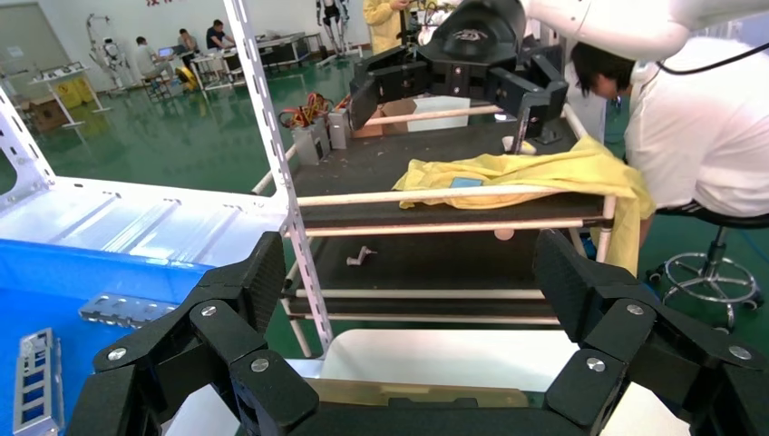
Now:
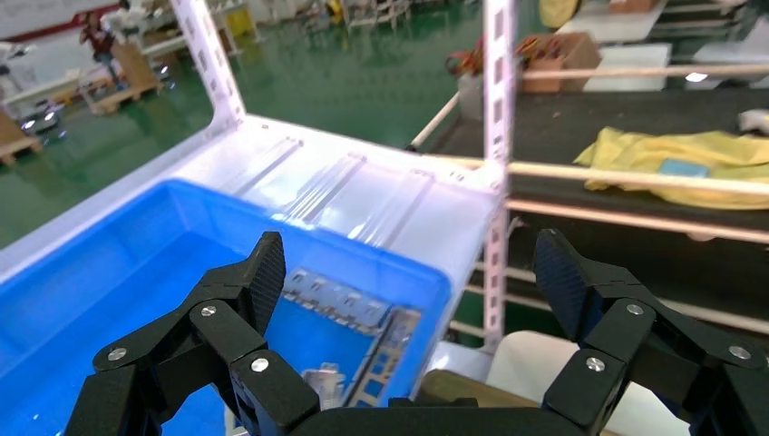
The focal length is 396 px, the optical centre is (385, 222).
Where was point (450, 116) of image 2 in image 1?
[291, 164]
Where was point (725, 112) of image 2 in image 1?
[495, 139]
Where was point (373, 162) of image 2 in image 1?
[186, 203]
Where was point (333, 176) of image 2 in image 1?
[148, 219]
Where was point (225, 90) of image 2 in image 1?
[29, 154]
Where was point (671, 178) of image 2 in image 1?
[454, 190]
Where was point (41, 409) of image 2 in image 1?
out of view
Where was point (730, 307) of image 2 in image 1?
[529, 286]
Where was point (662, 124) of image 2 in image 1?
[456, 152]
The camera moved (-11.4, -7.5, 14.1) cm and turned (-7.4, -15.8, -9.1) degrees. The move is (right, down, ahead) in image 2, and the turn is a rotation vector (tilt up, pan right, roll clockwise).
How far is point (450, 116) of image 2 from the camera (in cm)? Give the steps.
Match in image 1: (291, 164)
Lens distortion: small
Without the rotation = (291, 164) rotated by (7.4, 15.8, 9.1) degrees = (415, 107)
Disparity in x = 415 - 450 = -35 px
Pixels from centre = 415 - 385 = 30 px
Depth = (focal length × move right - pixels from centre × move ahead) / disparity = (396 × (-11.4) - 30 × 14.1) / (-35) = (-4514.4 - 423) / (-35) = -4937.4 / (-35) = 141.1 cm
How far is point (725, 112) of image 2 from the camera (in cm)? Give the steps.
Match in image 1: (495, 139)
Lens distortion: small
Without the rotation = (495, 139) rotated by (7.4, 15.8, 9.1) degrees = (652, 100)
Disparity in x = 652 - 725 = -73 px
Pixels from centre = 652 - 385 = 267 px
Depth = (focal length × move right - pixels from centre × move ahead) / disparity = (396 × (-11.4) - 267 × 14.1) / (-73) = (-4514.4 - 3764.7) / (-73) = -8279.1 / (-73) = 113.4 cm
